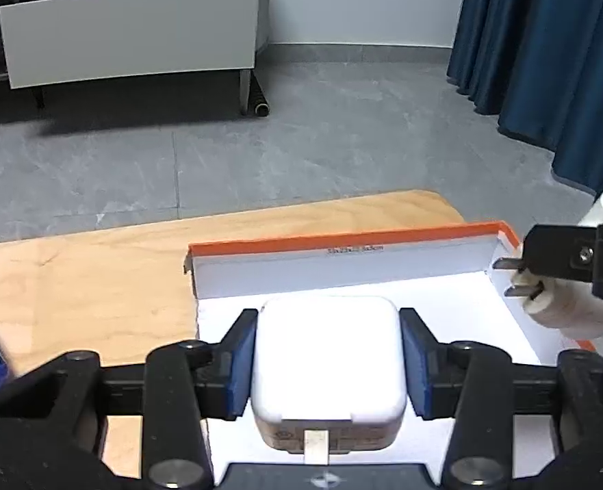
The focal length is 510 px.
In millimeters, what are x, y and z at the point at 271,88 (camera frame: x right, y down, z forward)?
(-96, -480, 1523)

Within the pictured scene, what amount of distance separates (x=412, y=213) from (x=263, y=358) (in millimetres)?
349

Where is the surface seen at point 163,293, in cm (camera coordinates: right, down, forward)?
(-9.9, 3.6, 35.8)

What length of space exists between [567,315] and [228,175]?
3.421 ft

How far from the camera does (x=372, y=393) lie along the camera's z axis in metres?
0.114

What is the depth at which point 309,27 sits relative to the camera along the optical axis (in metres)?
1.637

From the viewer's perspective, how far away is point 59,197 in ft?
3.449

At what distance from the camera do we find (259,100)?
1.385 meters

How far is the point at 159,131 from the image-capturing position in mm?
1289

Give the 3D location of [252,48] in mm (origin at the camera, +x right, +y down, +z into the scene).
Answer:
(-120, -466, 1150)

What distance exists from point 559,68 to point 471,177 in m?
0.428

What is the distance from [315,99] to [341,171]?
1.239 feet

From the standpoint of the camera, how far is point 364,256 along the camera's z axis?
1.169 feet

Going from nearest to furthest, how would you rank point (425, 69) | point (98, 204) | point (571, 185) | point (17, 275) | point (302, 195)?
point (17, 275), point (98, 204), point (302, 195), point (571, 185), point (425, 69)

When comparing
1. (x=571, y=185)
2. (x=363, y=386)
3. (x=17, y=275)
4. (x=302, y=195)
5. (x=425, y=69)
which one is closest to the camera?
(x=363, y=386)

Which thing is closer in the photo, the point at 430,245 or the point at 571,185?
the point at 430,245

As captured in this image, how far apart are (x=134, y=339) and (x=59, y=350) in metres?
0.053

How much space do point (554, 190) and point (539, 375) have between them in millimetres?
1287

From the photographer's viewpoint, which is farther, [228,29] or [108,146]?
[108,146]

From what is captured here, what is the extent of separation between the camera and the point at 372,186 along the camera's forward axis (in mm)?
1181

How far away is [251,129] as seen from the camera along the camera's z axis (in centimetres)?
132.6

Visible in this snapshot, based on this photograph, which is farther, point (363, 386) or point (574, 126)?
point (574, 126)

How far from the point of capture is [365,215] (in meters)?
0.442
